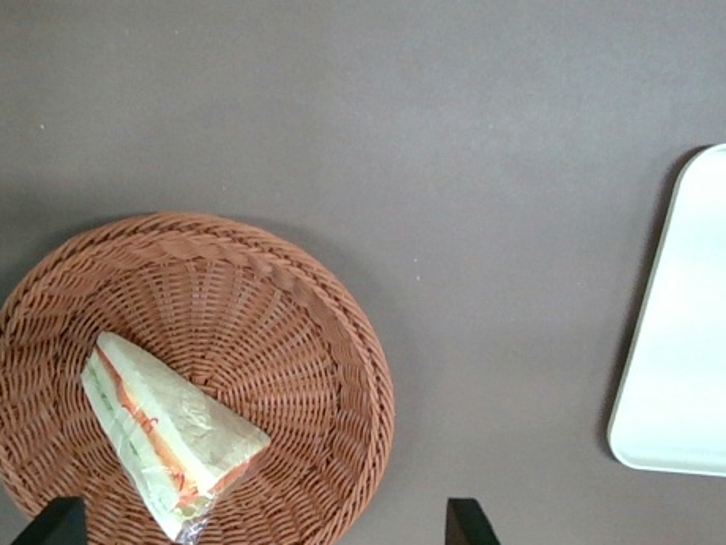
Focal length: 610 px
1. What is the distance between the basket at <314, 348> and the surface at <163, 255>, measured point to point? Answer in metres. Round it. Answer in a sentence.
The estimated distance from the surface at <163, 255> to the basket at <314, 348> is 0.13 metres.
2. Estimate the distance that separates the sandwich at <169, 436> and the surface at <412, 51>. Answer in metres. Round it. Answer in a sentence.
Measured point to point, the sandwich at <169, 436> and the surface at <412, 51> are 0.31 metres apart.
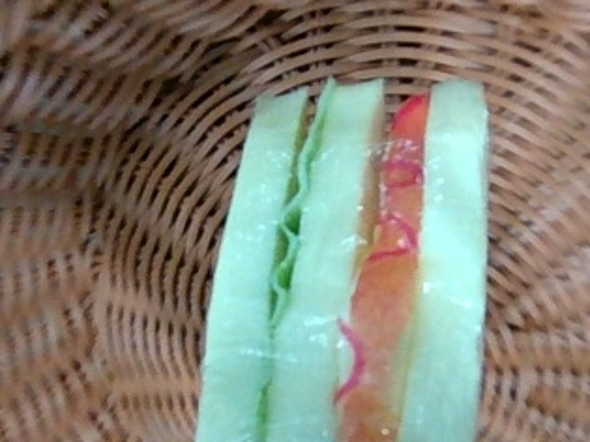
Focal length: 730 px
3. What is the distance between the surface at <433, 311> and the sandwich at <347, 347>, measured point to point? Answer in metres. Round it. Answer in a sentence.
The estimated distance from the sandwich at <347, 347> to the surface at <433, 311> is 0.02 metres.
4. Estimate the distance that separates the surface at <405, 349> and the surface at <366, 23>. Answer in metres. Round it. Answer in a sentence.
Measured point to point, the surface at <405, 349> and the surface at <366, 23> are 0.11 metres apart.
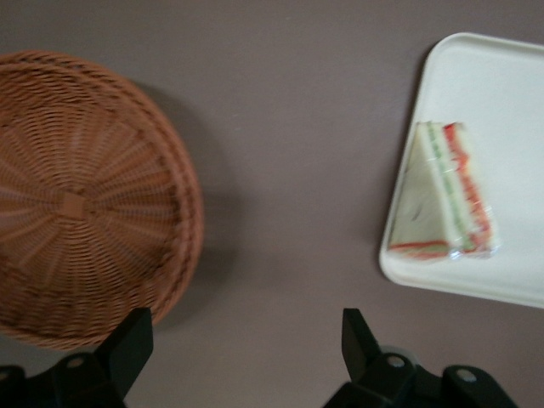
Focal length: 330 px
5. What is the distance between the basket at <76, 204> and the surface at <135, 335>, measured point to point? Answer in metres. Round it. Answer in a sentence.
The estimated distance from the surface at <135, 335> to the basket at <76, 204> is 0.27 metres.
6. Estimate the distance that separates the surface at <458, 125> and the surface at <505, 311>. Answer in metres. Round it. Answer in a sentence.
Measured point to point, the surface at <458, 125> and the surface at <505, 311> are 0.23 metres apart.
